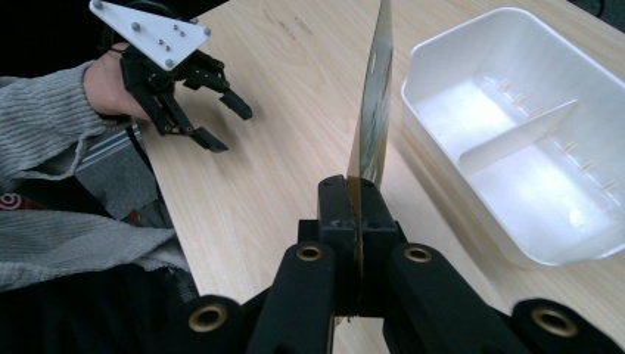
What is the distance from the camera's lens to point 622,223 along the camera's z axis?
302mm

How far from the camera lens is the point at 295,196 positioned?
14.53 inches

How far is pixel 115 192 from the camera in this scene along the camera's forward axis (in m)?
1.159

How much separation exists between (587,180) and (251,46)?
17.95 inches

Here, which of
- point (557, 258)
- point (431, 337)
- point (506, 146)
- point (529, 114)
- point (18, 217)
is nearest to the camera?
point (431, 337)

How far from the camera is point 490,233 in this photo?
12.34 inches

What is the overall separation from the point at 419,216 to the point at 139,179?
3.664ft

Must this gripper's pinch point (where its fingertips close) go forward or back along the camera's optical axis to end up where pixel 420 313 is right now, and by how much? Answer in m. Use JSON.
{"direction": "back", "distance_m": 0.057}

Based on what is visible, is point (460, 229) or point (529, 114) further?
point (529, 114)

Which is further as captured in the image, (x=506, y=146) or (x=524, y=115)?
(x=524, y=115)

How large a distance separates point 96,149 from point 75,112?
1081 millimetres

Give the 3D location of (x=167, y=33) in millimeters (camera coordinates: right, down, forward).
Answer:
(-132, -131, 291)

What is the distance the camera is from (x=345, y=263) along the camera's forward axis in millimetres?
78

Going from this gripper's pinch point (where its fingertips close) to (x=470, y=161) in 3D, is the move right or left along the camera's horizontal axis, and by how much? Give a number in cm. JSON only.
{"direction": "right", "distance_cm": 15.2}

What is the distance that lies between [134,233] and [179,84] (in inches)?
8.78

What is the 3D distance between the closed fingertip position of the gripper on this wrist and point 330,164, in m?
0.269

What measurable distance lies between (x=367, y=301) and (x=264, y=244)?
0.282 m

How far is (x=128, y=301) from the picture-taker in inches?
15.64

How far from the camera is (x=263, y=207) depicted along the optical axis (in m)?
0.369

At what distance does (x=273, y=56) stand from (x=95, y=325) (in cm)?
40.8

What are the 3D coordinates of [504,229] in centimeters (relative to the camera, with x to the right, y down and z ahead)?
(16.3, 4.4, 26.9)

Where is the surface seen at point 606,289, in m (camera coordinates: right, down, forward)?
(0.262, 0.101, 0.284)

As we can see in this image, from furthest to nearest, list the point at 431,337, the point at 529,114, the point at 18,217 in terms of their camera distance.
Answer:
1. the point at 18,217
2. the point at 529,114
3. the point at 431,337

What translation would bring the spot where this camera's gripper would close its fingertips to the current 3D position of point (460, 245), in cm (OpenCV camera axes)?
(13.9, 6.2, 20.6)

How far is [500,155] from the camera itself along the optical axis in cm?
33.8

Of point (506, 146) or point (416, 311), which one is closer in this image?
point (416, 311)

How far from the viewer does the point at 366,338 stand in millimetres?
296
